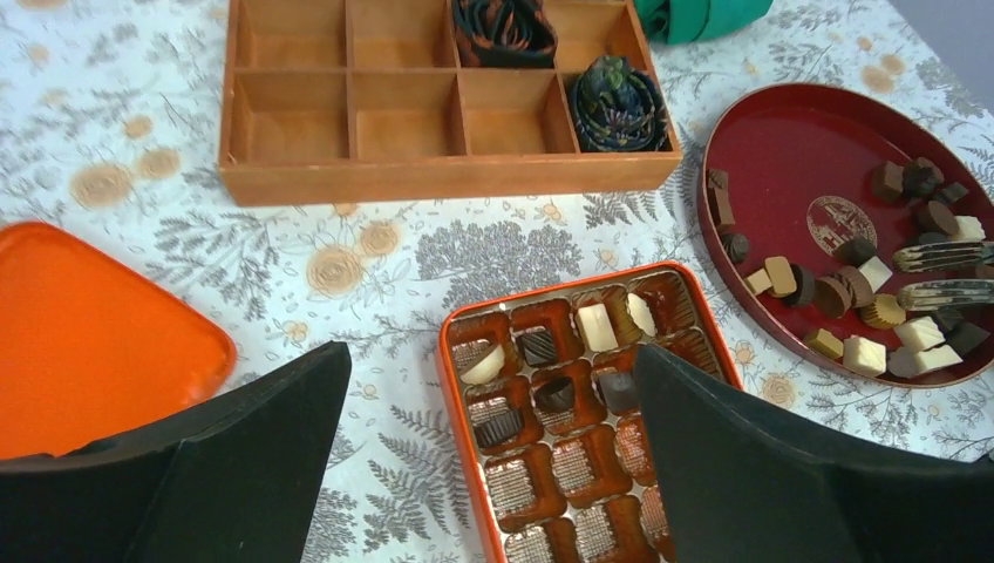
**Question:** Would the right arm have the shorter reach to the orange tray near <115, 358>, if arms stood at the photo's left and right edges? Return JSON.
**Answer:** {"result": "no"}

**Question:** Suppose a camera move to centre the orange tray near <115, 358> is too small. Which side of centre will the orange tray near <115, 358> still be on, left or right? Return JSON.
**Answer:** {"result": "left"}

